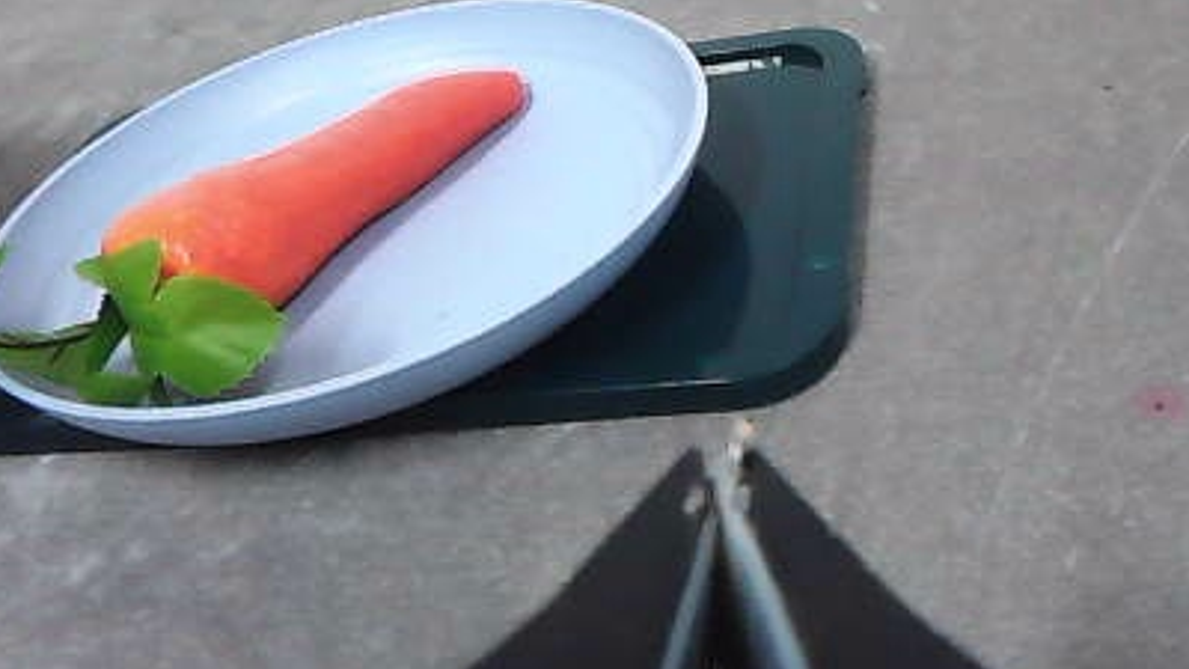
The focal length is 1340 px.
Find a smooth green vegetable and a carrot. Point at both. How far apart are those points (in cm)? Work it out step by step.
Smooth green vegetable: pixel (197, 331), depth ≈ 29.6 cm
Carrot: pixel (263, 221), depth ≈ 33.2 cm
Difference across the image ≈ 2.4 cm
Depth difference = 33.2 - 29.6 = 3.6 cm
Total distance = √(difference across the image² + depth difference²) = √(2.4² + 3.6²) = 4.3 cm
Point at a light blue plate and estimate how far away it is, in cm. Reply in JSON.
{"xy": [488, 260], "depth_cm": 35.6}
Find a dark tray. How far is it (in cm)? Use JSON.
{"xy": [726, 319], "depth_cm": 32.2}
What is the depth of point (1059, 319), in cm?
30.6
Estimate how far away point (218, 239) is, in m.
0.319
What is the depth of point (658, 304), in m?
0.332
